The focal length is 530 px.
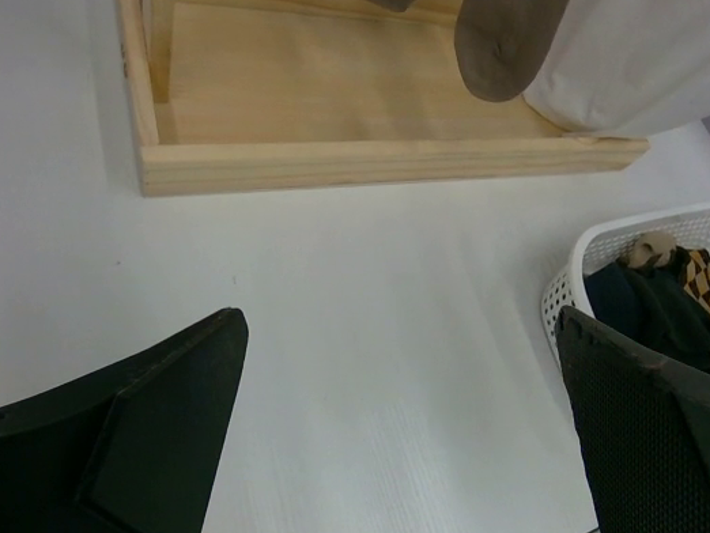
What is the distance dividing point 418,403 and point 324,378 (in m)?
0.082

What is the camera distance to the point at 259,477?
382mm

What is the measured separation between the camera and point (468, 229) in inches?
21.11

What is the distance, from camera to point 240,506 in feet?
1.217

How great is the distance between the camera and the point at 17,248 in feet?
1.297

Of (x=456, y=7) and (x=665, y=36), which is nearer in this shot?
(x=665, y=36)

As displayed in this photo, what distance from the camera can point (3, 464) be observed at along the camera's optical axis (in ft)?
0.211

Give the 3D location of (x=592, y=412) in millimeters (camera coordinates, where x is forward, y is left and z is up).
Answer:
(118, -54, -33)

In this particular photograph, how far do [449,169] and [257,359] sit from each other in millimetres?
269

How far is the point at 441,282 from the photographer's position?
1.636 ft

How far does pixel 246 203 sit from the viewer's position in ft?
1.538

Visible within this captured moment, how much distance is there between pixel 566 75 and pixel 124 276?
531mm

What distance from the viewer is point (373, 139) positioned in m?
0.541

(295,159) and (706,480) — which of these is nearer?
(706,480)

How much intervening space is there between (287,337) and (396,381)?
0.318 feet

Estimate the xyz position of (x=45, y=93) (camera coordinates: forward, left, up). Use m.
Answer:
(0.452, 0.256, 0.144)

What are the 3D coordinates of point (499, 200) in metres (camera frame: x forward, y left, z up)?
(0.568, -0.158, 0.072)

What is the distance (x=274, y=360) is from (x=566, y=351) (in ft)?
1.017

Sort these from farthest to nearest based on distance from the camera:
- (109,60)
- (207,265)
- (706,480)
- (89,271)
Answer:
(109,60)
(207,265)
(89,271)
(706,480)

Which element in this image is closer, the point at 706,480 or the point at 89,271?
the point at 706,480

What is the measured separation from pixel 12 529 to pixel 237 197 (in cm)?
41.5

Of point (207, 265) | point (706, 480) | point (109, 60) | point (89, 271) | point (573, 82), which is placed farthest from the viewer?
point (573, 82)

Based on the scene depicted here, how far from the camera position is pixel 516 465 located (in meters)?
0.445
